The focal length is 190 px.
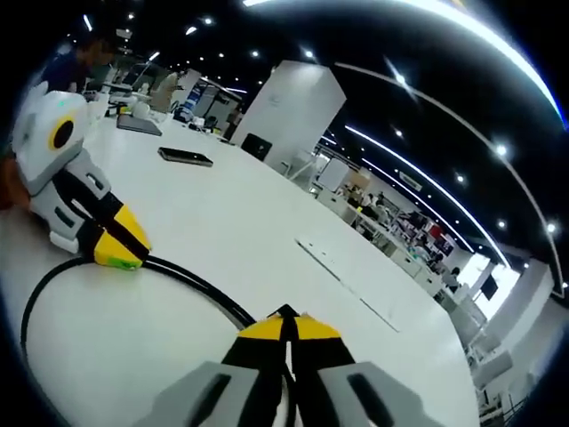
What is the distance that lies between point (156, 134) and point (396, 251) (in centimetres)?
236.6

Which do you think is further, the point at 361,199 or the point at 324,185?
the point at 361,199

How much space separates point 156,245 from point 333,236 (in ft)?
1.680

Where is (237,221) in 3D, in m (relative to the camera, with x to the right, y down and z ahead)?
(-0.086, -0.009, 0.324)

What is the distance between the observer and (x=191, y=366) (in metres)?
0.096

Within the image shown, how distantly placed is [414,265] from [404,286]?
63.59 inches

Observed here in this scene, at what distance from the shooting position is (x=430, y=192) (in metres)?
4.420

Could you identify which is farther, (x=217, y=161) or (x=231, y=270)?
(x=217, y=161)

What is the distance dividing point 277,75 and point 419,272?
3.712 m

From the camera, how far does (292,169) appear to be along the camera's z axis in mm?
2687

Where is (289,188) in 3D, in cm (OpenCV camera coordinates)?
(1.3, -18.4, 87.1)

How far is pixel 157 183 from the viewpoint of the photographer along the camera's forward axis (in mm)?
269

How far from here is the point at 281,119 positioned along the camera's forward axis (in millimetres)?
2543

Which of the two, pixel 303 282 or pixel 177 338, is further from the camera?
pixel 303 282

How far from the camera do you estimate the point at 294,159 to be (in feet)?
8.683

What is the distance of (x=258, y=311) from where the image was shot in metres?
0.182

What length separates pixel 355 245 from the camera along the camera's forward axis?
64.4 cm
